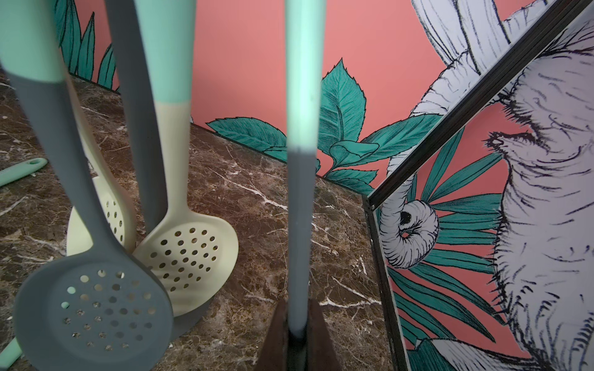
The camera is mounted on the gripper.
As the crow flies, the held skimmer at (304, 96) to the surface at (357, 31) is 48 cm.
As the crow flies, the surface at (122, 302) to the surface at (180, 285) is 5 cm.
As the crow flies, the surface at (172, 145) to the surface at (65, 31) is 63 cm.
As the crow flies, the surface at (328, 249) to the surface at (466, 194) is 30 cm.
Relative to the camera, the held skimmer at (304, 96) sits at a depth of 5 cm.
The camera depth at the surface at (65, 31) is 45 cm.
From where the picture was taken, the surface at (122, 302) is about 16 cm away.
Of the two, the surface at (357, 31) and the surface at (172, 145), the farther is the surface at (357, 31).
